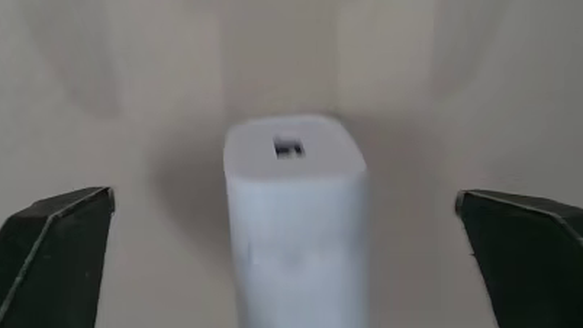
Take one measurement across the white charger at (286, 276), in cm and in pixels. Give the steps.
Actual span ≈ 2.2 cm
Edges: (236, 282), (367, 269)
Span in the image = √((367 - 236)² + (282 - 269)²) = 132 px
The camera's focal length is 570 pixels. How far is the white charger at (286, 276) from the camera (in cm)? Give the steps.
Distance = focal length · actual span / span in the image = 570 · 2.2 / 132 = 9.5 cm
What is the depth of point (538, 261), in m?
0.080
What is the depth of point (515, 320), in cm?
8.6
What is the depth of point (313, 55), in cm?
11.7
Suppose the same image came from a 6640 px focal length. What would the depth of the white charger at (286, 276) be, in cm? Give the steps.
Distance = focal length · actual span / span in the image = 6640 · 2.2 / 132 = 110.7 cm
